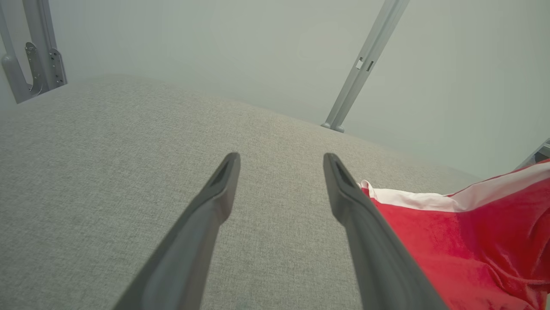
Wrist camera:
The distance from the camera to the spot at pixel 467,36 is 598mm.
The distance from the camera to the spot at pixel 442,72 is 662mm.
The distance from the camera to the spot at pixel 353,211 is 77mm.
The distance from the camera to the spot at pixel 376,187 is 319mm.
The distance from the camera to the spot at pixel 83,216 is 167mm.
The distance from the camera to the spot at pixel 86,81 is 323mm.
